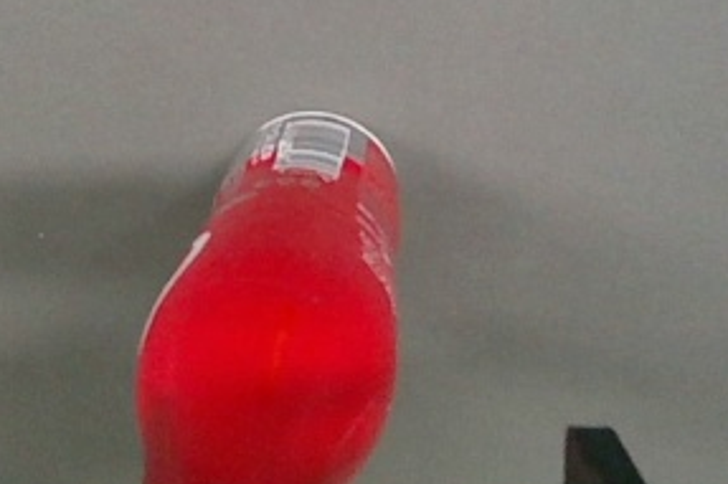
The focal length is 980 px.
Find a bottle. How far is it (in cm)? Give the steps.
Location: (272, 340)
Endpoints: (138, 402), (373, 442)
Size in pixels = √((373 − 138)² + (442 − 402)²) = 238 px
True size ≈ 3.6 cm
Depth = focal length × true size ÷ size in pixels = 980 × 3.6 ÷ 238 = 14.8 cm
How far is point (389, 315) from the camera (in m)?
0.164
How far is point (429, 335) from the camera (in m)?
0.307
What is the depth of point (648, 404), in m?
0.311
